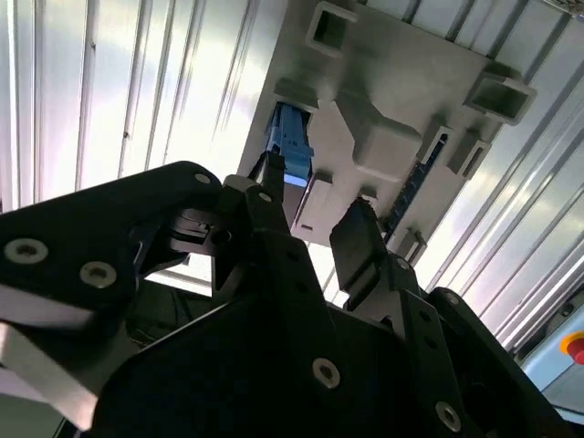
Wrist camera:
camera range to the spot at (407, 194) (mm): 339
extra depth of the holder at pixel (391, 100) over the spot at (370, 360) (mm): 233
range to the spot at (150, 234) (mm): 87
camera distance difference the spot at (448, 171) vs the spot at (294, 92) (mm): 46
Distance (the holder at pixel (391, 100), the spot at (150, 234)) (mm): 277
